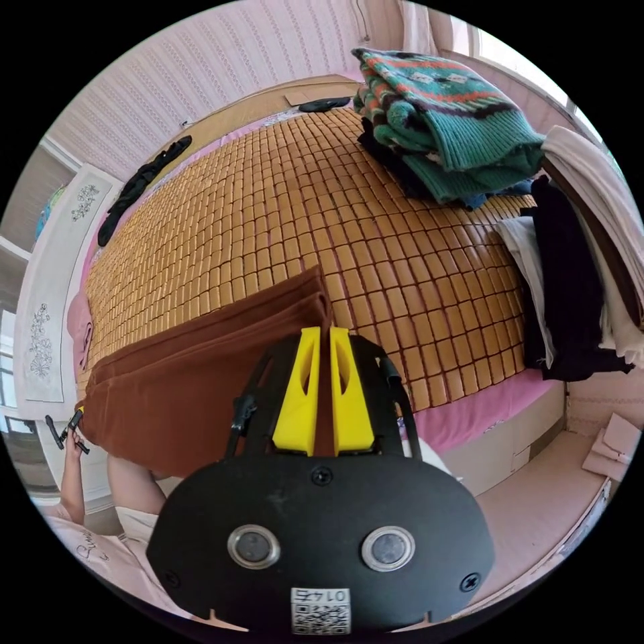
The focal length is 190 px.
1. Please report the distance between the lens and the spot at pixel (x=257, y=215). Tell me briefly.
The distance between the lens and the spot at pixel (x=257, y=215) is 33.6 cm.
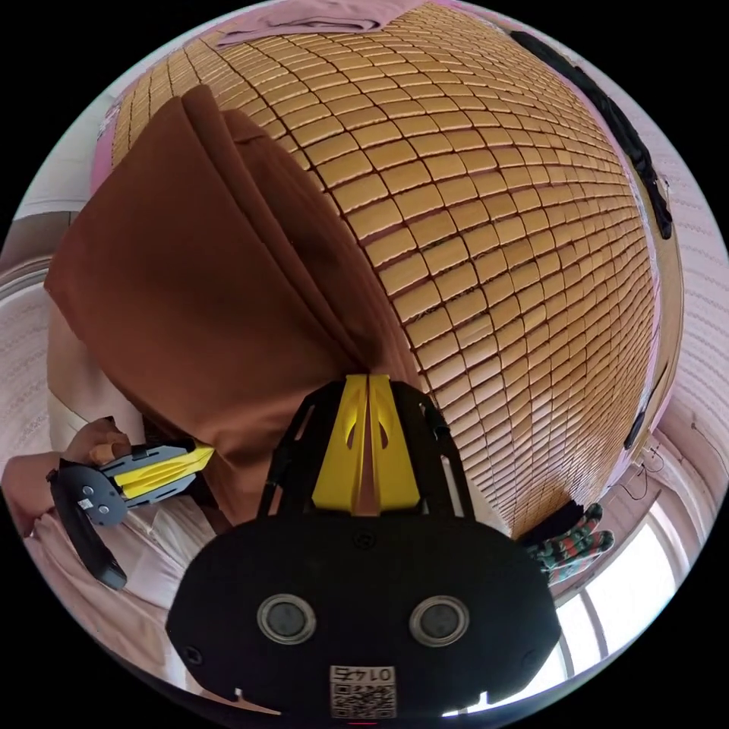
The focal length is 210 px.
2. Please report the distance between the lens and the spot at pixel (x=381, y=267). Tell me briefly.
The distance between the lens and the spot at pixel (x=381, y=267) is 15.7 cm.
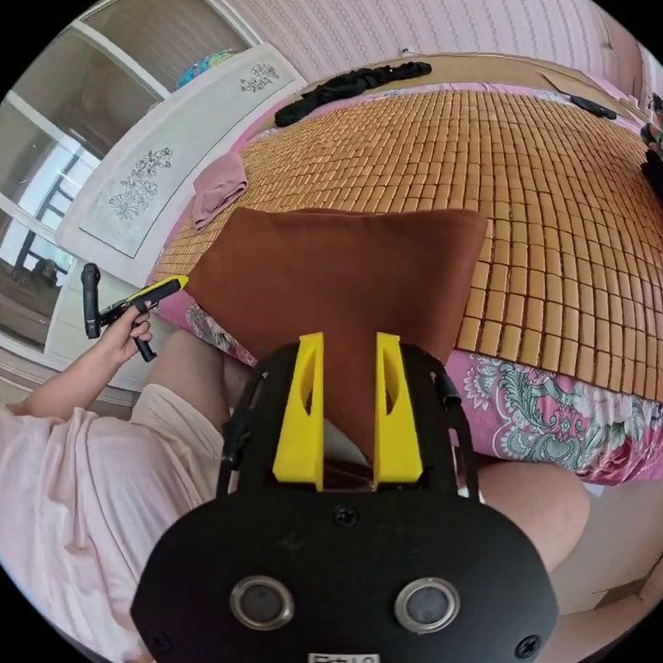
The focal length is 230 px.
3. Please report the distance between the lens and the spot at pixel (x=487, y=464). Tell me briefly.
The distance between the lens and the spot at pixel (x=487, y=464) is 24.0 cm.
